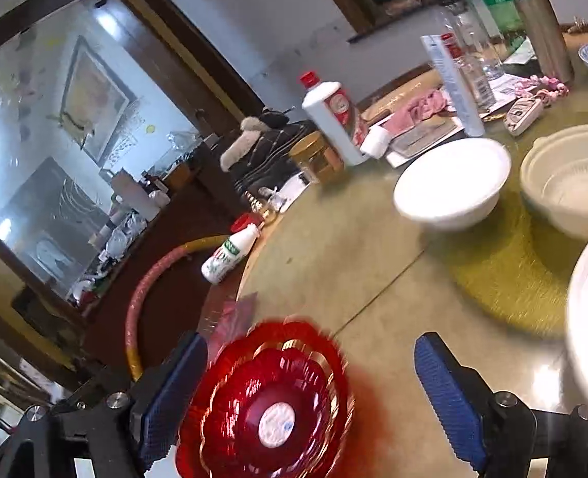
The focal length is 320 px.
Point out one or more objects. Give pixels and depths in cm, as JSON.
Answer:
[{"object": "red cap", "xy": [309, 79], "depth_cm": 49.3}, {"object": "round table", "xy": [383, 286], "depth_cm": 35.5}, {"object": "gold mat", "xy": [507, 275], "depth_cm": 23.5}, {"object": "white bowl", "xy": [452, 183], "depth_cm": 31.4}, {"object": "steel flask", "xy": [539, 26], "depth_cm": 29.7}]

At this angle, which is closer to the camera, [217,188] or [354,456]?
[354,456]

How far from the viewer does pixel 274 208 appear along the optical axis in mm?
686

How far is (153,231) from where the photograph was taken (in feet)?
4.048

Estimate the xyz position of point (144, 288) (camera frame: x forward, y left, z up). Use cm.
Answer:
(112.8, 58.5, -18.7)

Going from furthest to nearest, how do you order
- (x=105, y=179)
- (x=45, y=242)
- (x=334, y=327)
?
(x=105, y=179) > (x=45, y=242) > (x=334, y=327)

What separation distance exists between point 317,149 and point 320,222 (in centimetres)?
12.8

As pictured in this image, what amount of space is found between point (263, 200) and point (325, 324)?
0.378 meters

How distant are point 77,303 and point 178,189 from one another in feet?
2.225

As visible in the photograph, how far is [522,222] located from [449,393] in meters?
0.256

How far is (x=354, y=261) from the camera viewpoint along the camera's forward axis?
41.7 centimetres

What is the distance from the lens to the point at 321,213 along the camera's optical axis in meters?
0.553

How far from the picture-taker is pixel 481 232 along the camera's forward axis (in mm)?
287

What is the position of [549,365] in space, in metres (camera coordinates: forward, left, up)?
(0.173, -0.199, -0.098)

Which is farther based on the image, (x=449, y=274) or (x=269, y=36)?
(x=269, y=36)

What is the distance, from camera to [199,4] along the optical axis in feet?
5.123

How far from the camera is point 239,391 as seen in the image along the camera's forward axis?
0.304 metres

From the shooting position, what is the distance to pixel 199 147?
1.459 m
